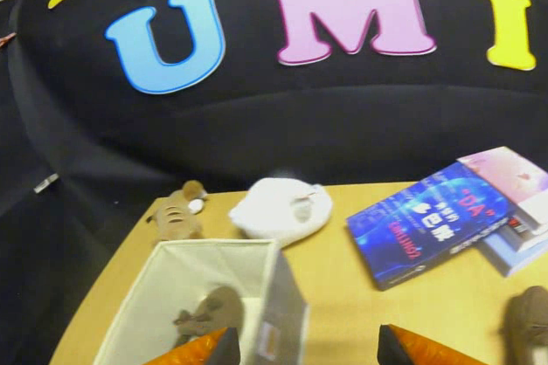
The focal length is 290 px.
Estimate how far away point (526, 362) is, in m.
0.235
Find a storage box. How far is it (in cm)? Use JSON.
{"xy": [190, 266], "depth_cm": 41.2}
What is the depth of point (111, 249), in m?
0.955
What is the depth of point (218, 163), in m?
0.793
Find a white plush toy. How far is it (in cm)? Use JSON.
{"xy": [284, 210], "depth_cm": 49.6}
